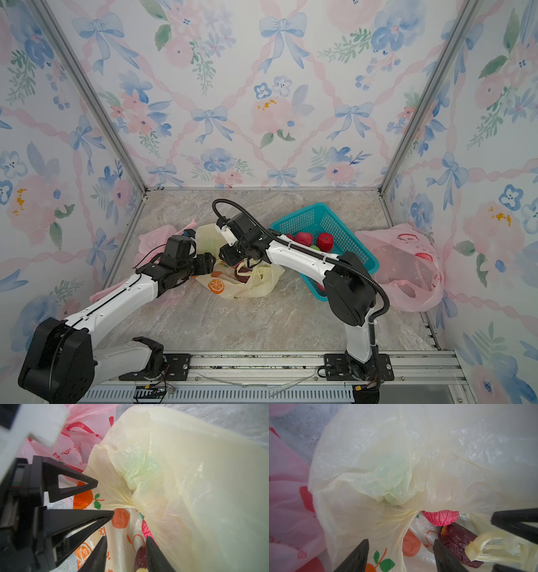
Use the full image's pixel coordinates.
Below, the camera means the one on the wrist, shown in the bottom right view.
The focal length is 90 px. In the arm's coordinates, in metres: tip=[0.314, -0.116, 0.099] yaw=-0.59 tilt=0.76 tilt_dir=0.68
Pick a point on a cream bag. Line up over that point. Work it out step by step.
Cream bag: at (370, 447)
Where the gripper would land: (389, 530)
Error right in the image ≈ -0.035 m
Error up in the image ≈ 0.078 m
Image right, in the arm's axes = (cos(yaw), sin(yaw)) = (cos(-0.59), sin(-0.59)) = (0.831, -0.556)
Image up, in the arm's axes = (-sin(yaw), cos(yaw)) = (0.556, 0.831)
Move = error right * image right + error up * image up = -0.035 * (0.831, -0.556) + 0.078 * (0.556, 0.831) = (0.014, 0.084) m
New position = tip + move = (0.314, -0.116) + (0.014, 0.084) = (0.328, -0.032) m
Distance to move = sqrt(0.014^2 + 0.084^2) = 0.085 m
Lined up already (within 0.02 m)? 0.085 >= 0.02, so no
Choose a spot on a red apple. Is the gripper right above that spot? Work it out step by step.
Red apple: at (442, 519)
Where the gripper would land: (389, 530)
Error right in the image ≈ 0.079 m
Error up in the image ≈ 0.019 m
Image right, in the arm's axes = (cos(yaw), sin(yaw)) = (cos(-0.59), sin(-0.59)) = (0.831, -0.556)
Image up, in the arm's axes = (-sin(yaw), cos(yaw)) = (0.556, 0.831)
Move = error right * image right + error up * image up = 0.079 * (0.831, -0.556) + 0.019 * (0.556, 0.831) = (0.076, -0.028) m
New position = tip + move = (0.314, -0.116) + (0.076, -0.028) = (0.390, -0.144) m
Distance to move = sqrt(0.076^2 + (-0.028)^2) = 0.081 m
Lined up (within 0.02 m)? 0.081 >= 0.02, so no
